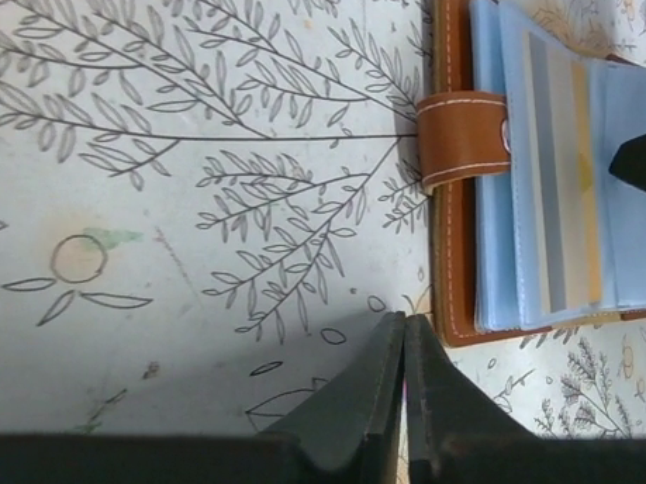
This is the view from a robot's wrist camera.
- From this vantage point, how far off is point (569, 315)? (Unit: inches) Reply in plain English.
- Measured from the camera, point (569, 315) is 7.0 in away.
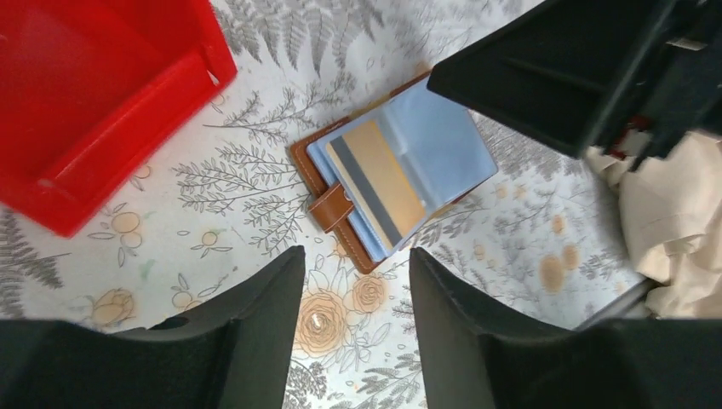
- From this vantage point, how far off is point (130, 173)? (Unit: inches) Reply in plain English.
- Measured from the camera, point (130, 173) is 6.8 in away.
